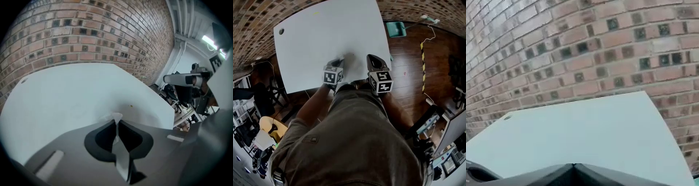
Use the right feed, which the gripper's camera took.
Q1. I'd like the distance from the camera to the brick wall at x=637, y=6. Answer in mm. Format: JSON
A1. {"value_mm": 405}

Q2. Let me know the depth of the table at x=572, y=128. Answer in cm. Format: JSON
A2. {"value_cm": 36.0}

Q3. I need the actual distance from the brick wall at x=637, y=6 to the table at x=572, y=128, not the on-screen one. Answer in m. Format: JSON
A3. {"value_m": 0.509}

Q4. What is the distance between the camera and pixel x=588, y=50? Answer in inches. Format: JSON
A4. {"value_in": 20.0}

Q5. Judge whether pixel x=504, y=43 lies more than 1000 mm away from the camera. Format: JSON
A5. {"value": false}

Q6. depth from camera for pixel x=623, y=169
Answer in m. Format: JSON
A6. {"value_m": 0.182}

